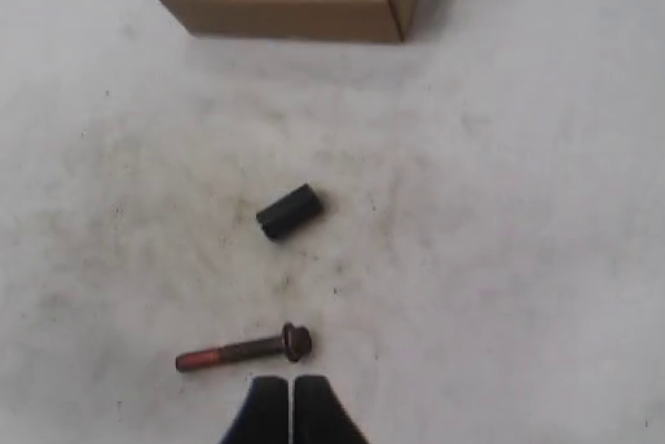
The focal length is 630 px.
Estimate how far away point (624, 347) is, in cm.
27.1
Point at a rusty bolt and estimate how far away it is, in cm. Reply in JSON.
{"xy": [243, 351], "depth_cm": 32.0}
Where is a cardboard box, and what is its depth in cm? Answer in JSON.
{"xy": [289, 12], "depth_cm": 36.7}
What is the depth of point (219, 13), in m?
0.39
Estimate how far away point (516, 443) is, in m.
0.27
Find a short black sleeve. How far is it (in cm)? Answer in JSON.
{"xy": [289, 210], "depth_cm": 33.4}
